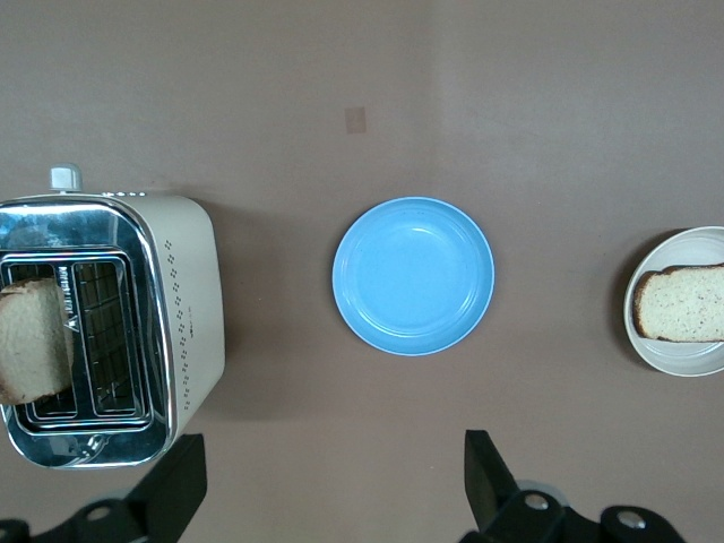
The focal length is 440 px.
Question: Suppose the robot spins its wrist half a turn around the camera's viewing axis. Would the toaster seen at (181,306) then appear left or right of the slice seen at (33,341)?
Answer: left

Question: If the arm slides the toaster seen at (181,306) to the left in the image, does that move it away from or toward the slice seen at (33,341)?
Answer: toward

